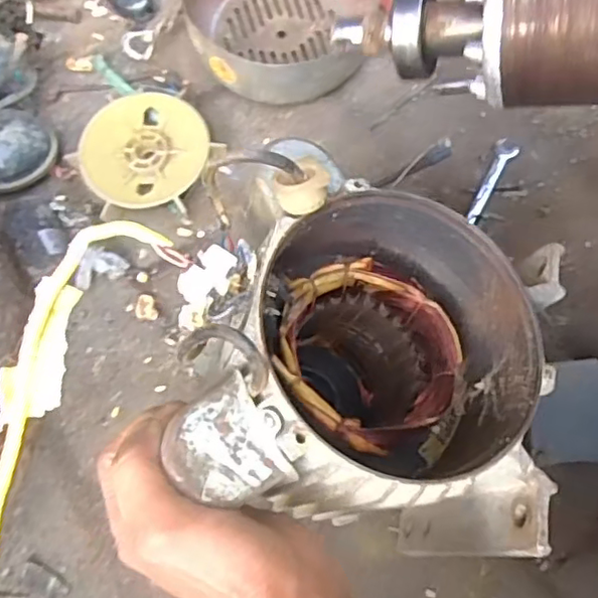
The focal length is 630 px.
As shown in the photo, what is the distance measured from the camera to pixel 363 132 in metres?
0.575

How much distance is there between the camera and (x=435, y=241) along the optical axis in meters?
0.365

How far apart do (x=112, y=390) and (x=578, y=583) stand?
380 millimetres

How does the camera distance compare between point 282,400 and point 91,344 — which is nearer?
point 282,400

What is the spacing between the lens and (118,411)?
50.4 centimetres

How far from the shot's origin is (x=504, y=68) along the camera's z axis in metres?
0.267

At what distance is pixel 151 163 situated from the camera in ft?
1.800

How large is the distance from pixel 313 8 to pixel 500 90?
0.401 m

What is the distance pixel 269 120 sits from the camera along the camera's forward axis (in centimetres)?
58.3

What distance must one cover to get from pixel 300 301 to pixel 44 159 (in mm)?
325

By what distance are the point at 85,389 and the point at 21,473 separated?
78mm

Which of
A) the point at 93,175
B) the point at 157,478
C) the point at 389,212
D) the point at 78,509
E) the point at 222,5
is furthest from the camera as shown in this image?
the point at 222,5

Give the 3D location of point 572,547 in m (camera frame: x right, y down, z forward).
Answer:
(0.201, 0.183, 0.470)

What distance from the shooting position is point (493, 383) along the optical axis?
355mm

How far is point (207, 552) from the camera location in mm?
258

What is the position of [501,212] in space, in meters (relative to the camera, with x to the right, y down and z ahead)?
(0.178, -0.076, 0.550)

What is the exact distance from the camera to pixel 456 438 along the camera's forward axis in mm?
369

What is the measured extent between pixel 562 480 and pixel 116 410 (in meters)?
0.350

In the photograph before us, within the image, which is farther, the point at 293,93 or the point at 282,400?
the point at 293,93

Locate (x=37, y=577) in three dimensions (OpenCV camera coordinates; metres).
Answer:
(-0.191, 0.203, 0.461)

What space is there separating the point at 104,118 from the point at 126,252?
0.123m

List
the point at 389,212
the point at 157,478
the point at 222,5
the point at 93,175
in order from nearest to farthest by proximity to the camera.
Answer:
the point at 157,478
the point at 389,212
the point at 93,175
the point at 222,5

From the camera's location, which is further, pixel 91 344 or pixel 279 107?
pixel 279 107
